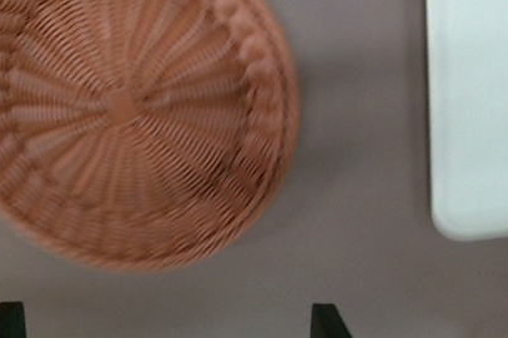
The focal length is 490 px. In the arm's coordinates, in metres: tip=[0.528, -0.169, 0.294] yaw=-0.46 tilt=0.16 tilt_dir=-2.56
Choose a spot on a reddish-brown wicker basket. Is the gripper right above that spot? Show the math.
Reddish-brown wicker basket: pixel (120, 89)
Going straight down, the gripper lands at: (218, 118)
Offset right in the image ≈ -0.086 m
Offset up in the image ≈ 0.025 m
Image right, in the arm's axes = (cos(yaw), sin(yaw)) = (cos(-0.46), sin(-0.46)) = (0.896, -0.444)
Image up, in the arm's axes = (-sin(yaw), cos(yaw)) = (0.444, 0.896)
Move = offset right * image right + offset up * image up = -0.086 * (0.896, -0.444) + 0.025 * (0.444, 0.896) = (-0.066, 0.061) m
Target = tip + move = (0.528, -0.169) + (-0.066, 0.061) = (0.462, -0.108) m
Distance to move = sqrt((-0.066)^2 + 0.061^2) = 0.090 m
Lined up (within 0.02 m)? 0.090 >= 0.02, so no
